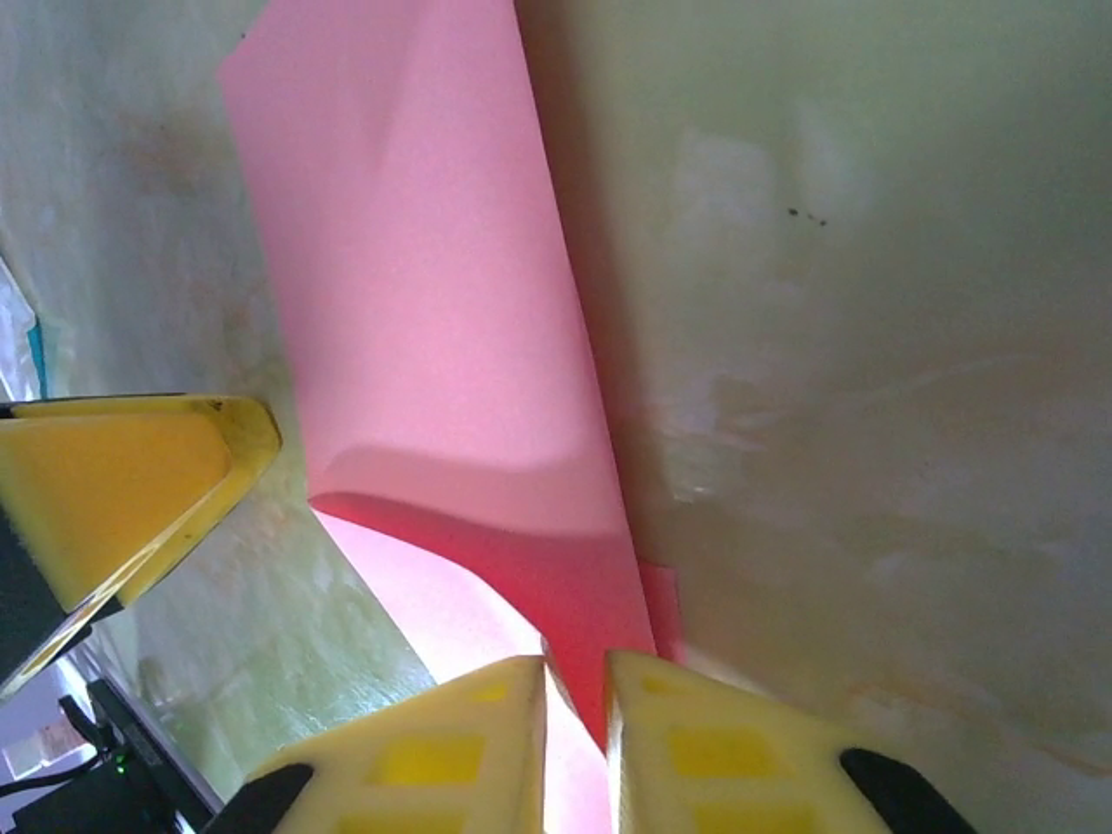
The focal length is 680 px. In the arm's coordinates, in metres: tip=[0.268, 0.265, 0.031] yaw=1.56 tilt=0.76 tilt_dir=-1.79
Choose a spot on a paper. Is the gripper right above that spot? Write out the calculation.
Paper: at (384, 117)
Spot straight below the gripper: (643, 631)
Offset right in the image ~ -0.052 m
Offset up in the image ~ 0.078 m
Image right, in the arm's axes = (cos(yaw), sin(yaw)) = (cos(1.56), sin(1.56)) = (0.011, 1.000)
Image up, in the arm's axes = (-sin(yaw), cos(yaw)) = (-1.000, 0.011)
Move = offset right * image right + offset up * image up = -0.052 * (0.011, 1.000) + 0.078 * (-1.000, 0.011) = (-0.079, -0.051) m
Goal = tip + move = (0.268, 0.265) + (-0.079, -0.051) = (0.189, 0.214) m
Length of the move = sqrt((-0.079)**2 + (-0.051)**2) = 0.094 m
Lined up (within 0.02 m)? 0.094 >= 0.02, so no
